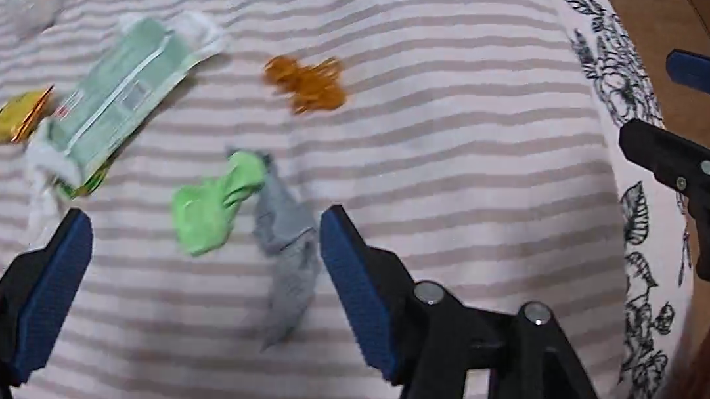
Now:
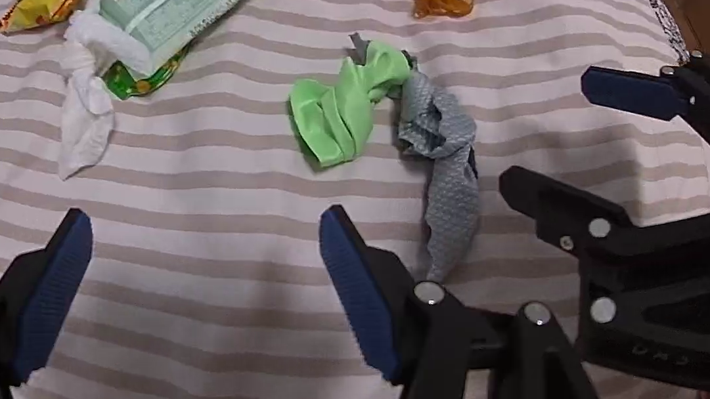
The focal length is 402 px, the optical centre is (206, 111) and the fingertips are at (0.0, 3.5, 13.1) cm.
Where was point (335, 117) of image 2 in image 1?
[203, 216]
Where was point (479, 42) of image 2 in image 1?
[346, 134]
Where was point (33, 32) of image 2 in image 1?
[8, 144]
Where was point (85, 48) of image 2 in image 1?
[37, 169]
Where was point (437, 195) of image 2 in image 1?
[278, 276]
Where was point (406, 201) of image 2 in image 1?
[258, 278]
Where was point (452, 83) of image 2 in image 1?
[311, 177]
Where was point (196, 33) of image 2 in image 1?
[115, 147]
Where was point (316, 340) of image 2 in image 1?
[193, 374]
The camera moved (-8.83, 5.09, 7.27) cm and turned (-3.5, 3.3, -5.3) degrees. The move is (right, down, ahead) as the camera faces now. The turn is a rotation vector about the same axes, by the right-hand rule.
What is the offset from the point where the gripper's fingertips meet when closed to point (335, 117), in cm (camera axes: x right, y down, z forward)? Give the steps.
Same point in image 1: (203, 216)
Lens distortion: small
With the camera's turn undone = (203, 216) rotated by (3.5, -3.3, 5.3) degrees = (172, 189)
Parallax in x = 172 - 335 = -163 px
Pixels from centre = 172 - 206 = -34 px
Depth = (focal length * move right - pixels from centre * move ahead) / parallax = (402 * (-8.83) - (-34) * 7.27) / (-163) = (-3549.66 - (-247.18)) / (-163) = -3302.48 / (-163) = 20.3 cm
Right of the camera ≈ 6.7 cm
Down from the camera ≈ 0.3 cm
From the fingertips = (right, down, depth) - fingertips = (6.7, 0.3, 20.3) - (0.0, 3.5, 13.1) = (6.7, -3.2, 7.2) cm
Would the fingertips close on that exact spot? no
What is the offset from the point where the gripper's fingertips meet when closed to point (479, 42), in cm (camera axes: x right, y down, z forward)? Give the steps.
Same point in image 1: (346, 134)
Lens distortion: too large to triangulate
Depth ≈ 19.9 cm
Right of the camera ≈ 16.5 cm
Down from the camera ≈ -4.1 cm
From the fingertips = (right, down, depth) - fingertips = (16.5, -4.1, 19.9) - (0.0, 3.5, 13.1) = (16.5, -7.6, 6.8) cm
Would the fingertips close on that exact spot? no
